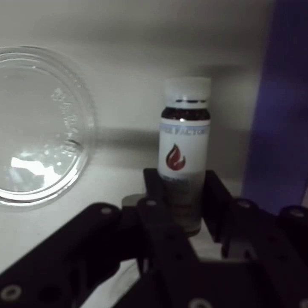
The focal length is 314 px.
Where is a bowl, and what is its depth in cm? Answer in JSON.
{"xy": [15, 122], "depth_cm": 24.3}
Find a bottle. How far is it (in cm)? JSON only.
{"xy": [183, 150], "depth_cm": 14.9}
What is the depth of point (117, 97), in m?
0.237
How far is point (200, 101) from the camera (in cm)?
14.9
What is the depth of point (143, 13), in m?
0.229
